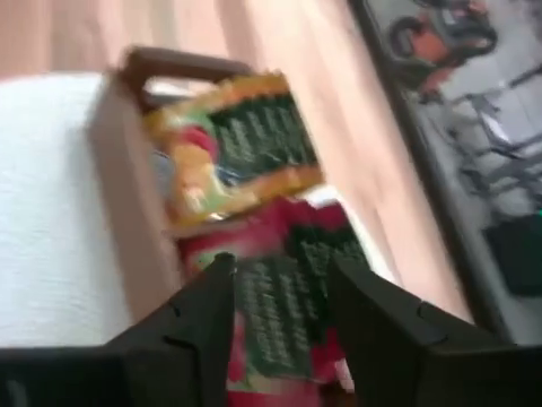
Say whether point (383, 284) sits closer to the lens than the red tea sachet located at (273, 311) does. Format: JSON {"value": true}
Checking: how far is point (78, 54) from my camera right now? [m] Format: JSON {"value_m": 0.209}
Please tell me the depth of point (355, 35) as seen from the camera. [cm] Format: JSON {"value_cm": 45.4}
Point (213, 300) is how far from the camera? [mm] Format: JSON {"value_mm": 76}
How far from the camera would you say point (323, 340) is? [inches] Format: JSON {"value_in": 5.4}
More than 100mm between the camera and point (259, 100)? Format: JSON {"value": true}
